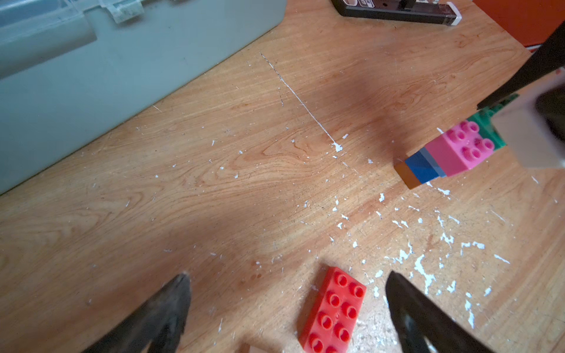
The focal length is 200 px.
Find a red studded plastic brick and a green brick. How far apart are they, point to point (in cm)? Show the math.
Red studded plastic brick: pixel (330, 324), depth: about 16.0 cm
Green brick: pixel (483, 115), depth: about 17.6 cm
Gap in the image plane: about 21.4 cm
Depth gap = 17.6 - 16.0 = 1.6 cm
Total distance = sqrt(gap in the image plane^2 + depth gap^2) = sqrt(21.4^2 + 1.6^2) = 21.5 cm
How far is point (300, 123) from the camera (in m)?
0.26
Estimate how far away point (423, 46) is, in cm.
37.6
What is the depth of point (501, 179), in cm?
27.7
